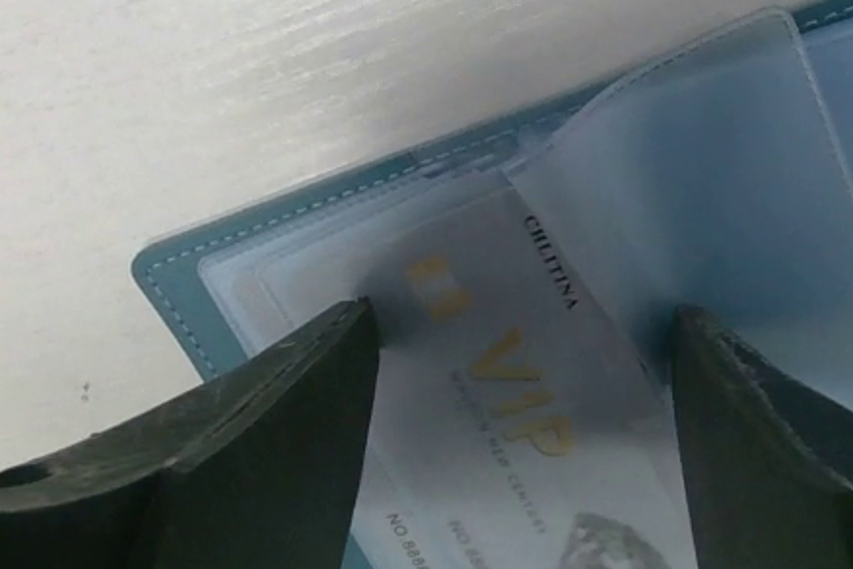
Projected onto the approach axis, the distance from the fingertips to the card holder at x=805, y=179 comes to 1.2 centimeters.
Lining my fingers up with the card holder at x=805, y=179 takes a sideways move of 4.6 centimeters right.
